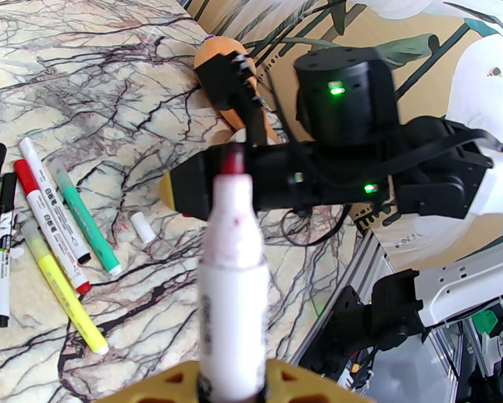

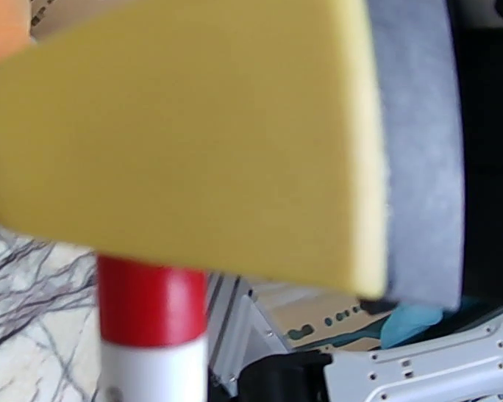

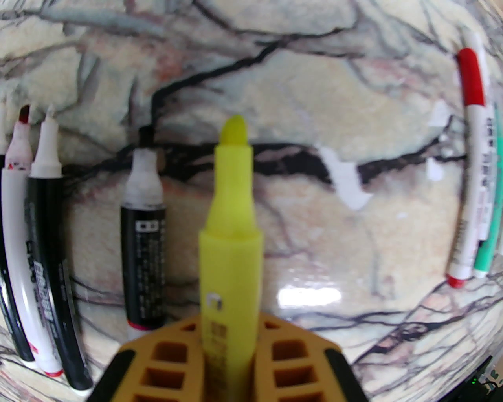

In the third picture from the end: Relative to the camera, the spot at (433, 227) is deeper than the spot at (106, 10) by fifteen centimetres.
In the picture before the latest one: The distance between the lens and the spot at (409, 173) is five centimetres.
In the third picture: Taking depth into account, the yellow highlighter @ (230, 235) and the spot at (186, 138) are five centimetres apart.
